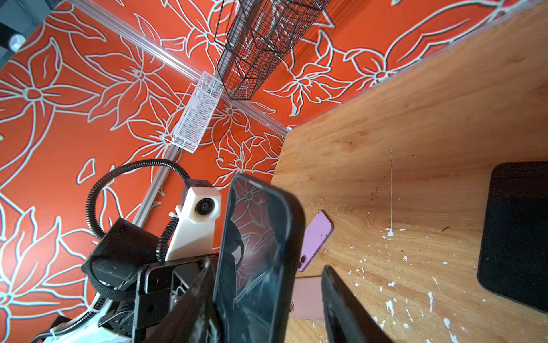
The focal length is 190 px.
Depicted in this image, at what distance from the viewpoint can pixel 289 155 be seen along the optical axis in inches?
32.25

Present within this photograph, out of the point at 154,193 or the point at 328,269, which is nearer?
the point at 328,269

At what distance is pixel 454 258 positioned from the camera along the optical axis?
258mm

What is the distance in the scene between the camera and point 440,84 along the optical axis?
373 millimetres

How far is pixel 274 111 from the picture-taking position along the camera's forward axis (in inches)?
34.57

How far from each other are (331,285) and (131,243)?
0.251 m

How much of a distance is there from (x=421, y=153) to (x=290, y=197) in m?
0.373

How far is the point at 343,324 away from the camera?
70mm

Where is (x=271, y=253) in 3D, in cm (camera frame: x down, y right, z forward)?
(4.1, 0.2, 9.8)

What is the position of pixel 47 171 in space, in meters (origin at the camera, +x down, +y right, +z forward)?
(0.017, -0.685, 0.597)

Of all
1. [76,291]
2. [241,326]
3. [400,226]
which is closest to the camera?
[241,326]

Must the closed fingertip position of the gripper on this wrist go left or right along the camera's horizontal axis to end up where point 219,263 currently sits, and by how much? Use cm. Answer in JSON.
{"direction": "left", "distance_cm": 3.6}

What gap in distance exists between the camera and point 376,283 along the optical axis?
1.071ft

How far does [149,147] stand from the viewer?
0.725m

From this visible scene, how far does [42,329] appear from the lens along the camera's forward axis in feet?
1.822

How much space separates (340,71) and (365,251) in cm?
46.4

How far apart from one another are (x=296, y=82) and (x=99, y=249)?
0.652 meters

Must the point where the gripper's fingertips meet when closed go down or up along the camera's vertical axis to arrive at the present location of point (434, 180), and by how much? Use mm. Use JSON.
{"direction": "up", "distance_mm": 28}

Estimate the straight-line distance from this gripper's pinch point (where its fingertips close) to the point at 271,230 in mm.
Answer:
20

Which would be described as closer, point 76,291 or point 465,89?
point 465,89

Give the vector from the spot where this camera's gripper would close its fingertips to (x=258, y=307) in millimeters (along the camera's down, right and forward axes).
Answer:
(21, -4, 10)

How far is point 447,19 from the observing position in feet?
1.239

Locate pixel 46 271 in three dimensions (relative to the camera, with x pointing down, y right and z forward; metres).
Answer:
(0.294, -0.658, 0.573)

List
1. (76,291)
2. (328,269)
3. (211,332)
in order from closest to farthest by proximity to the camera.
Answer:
(328,269)
(211,332)
(76,291)

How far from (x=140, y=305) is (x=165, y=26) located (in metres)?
0.771

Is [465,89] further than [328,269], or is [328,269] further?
[465,89]

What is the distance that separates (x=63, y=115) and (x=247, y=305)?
0.864 metres
